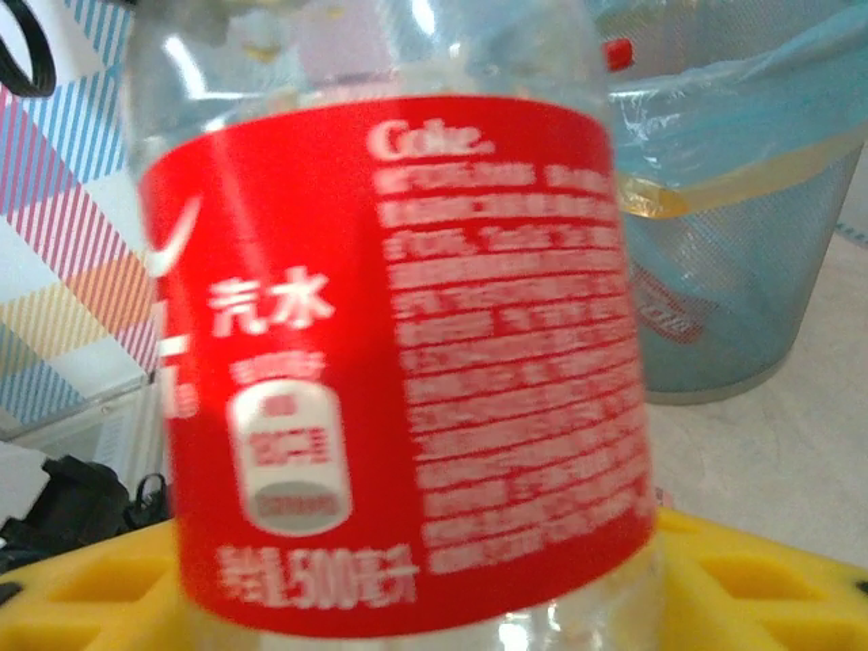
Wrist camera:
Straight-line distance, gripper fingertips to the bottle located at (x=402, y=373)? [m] 0.055 m
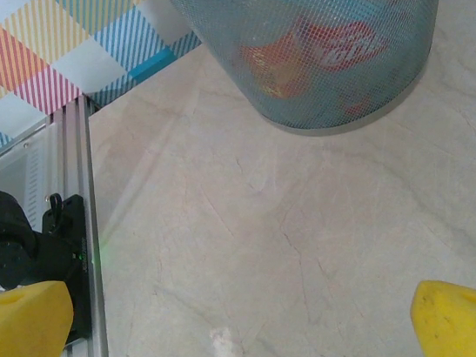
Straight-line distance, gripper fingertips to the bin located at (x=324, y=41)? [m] 0.214 m
